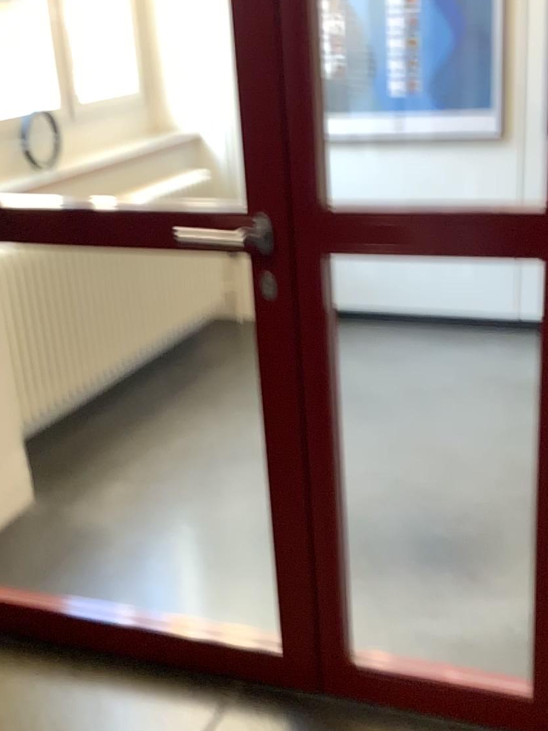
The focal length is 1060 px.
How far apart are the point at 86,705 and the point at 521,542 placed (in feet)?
4.19

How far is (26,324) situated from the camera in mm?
3601

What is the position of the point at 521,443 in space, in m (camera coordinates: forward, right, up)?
(3.58, 0.85, -0.26)

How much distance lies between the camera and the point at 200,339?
188 inches

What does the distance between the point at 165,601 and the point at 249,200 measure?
47.2 inches

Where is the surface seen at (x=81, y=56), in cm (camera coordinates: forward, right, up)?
(447, -79, 127)

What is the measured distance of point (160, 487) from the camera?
11.2 ft

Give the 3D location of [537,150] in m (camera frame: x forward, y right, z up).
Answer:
(1.77, 0.44, 0.36)

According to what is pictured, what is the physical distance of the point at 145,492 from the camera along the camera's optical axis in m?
3.37

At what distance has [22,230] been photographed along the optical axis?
81.6 inches

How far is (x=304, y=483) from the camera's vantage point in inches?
85.4

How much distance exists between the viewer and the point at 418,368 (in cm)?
429

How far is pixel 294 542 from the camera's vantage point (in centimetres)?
223

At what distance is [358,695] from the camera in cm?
228

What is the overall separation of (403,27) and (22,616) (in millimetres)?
2927
